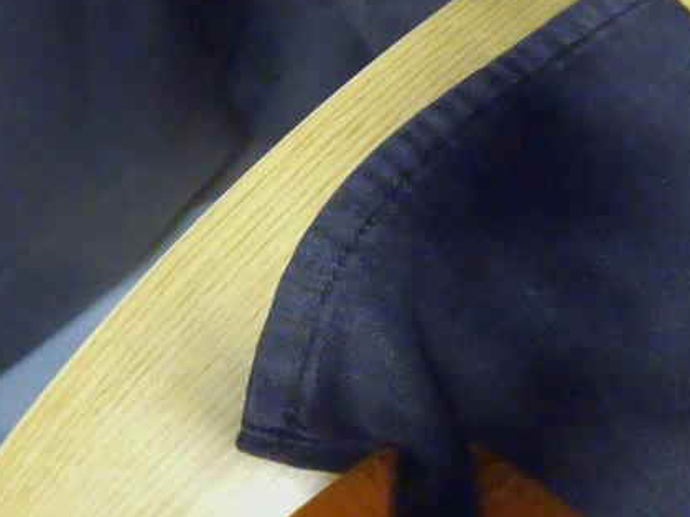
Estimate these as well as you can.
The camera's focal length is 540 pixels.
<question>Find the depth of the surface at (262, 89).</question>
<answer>approximately 72.1 centimetres</answer>
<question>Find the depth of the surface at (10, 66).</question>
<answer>approximately 41.0 centimetres</answer>
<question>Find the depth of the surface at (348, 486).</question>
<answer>approximately 12.2 centimetres</answer>
